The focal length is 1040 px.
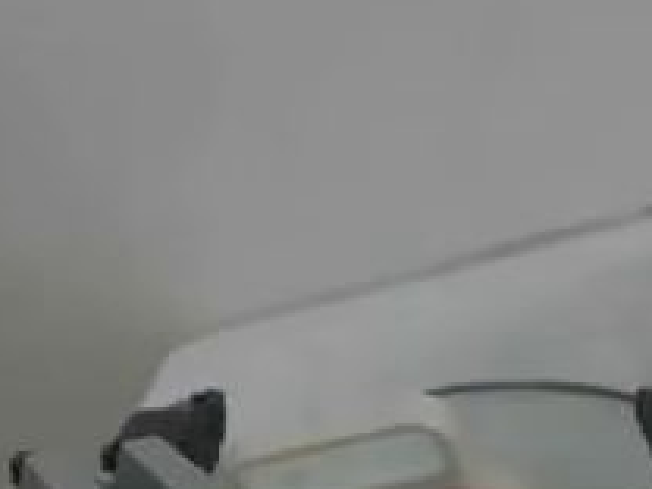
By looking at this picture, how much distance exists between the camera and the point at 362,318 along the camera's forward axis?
64.7 cm

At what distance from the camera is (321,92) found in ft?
2.156

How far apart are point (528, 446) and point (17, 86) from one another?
40.7 cm

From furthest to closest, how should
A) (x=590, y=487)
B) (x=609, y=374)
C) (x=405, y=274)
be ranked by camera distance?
(x=405, y=274) > (x=609, y=374) > (x=590, y=487)

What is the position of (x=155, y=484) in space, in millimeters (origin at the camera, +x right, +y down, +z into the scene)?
(-28, 40, 176)

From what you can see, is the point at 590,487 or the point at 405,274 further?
the point at 405,274

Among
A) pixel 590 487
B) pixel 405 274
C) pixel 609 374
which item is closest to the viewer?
pixel 590 487

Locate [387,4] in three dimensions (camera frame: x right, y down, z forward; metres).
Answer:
(0.039, -0.150, 0.638)

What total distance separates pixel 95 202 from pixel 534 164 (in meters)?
0.288

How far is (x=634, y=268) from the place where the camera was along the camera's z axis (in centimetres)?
58.9

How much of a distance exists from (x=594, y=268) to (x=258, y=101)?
0.766 ft

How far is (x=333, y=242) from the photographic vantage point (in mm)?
687

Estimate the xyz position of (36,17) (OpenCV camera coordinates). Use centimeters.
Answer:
(-18.3, -14.4, 65.2)

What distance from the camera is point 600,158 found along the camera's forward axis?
0.660 metres

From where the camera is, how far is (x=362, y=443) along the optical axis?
35.7cm

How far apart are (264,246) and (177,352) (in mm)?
90

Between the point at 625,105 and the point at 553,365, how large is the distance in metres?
0.218

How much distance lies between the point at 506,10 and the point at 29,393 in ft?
1.357

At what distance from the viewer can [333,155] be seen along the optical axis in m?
0.669

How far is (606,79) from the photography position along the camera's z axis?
2.116ft

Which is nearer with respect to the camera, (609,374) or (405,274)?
(609,374)

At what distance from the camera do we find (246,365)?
629 mm
